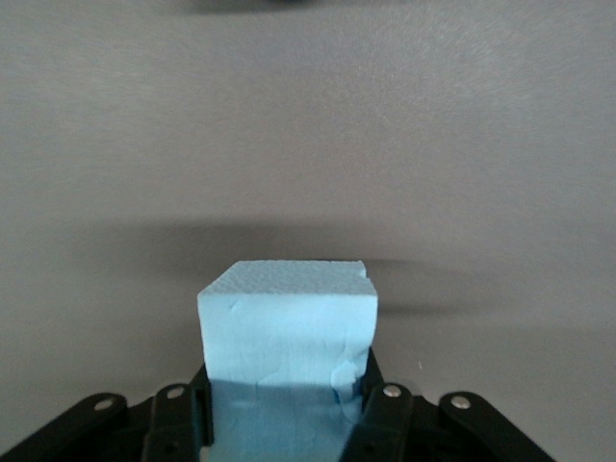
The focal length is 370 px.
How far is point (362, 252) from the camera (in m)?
0.201
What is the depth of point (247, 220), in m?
0.203
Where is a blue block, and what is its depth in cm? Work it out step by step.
Pixel: (287, 326)
Endpoints: (206, 361), (366, 361)
Apparent size = 366 - 206 = 160 px
Physical size ~ 5.6 cm
Depth = focal length * physical size / apparent size = 370 * 5.6 / 160 = 12.9 cm
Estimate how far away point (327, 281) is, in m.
0.148
